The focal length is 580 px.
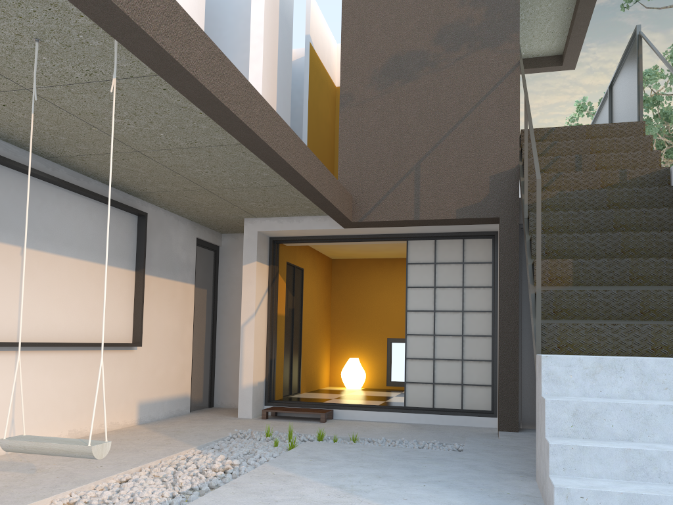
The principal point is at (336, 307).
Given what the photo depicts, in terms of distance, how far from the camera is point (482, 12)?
5.60 meters

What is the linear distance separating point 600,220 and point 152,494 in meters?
3.59

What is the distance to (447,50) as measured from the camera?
18.6 feet

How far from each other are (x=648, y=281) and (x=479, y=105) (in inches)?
102

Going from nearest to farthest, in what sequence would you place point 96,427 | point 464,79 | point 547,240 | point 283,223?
point 547,240 → point 96,427 → point 464,79 → point 283,223

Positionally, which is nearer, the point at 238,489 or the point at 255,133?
the point at 238,489

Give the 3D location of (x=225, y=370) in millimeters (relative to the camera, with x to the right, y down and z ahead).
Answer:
(-1391, 788, 7244)

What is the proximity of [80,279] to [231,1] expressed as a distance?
15.5 feet

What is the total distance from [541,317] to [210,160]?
2.63 metres

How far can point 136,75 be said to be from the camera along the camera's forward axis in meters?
2.99

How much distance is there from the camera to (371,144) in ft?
19.0

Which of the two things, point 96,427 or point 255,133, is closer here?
point 255,133

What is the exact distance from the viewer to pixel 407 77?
574cm

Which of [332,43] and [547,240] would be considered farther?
[332,43]

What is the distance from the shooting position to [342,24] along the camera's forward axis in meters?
5.95

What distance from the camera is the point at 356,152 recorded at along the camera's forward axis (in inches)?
229

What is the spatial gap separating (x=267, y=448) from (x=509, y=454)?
184 centimetres

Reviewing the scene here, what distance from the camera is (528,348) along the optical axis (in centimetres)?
569

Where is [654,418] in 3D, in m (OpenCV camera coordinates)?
(1.51, 0.53, 2.76)

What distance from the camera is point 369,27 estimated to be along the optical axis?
587 centimetres

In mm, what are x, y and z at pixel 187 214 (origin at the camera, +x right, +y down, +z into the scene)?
(-1606, -1006, 6258)

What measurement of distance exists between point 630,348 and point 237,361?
4.89 meters

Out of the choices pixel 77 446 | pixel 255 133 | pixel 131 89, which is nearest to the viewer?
pixel 77 446
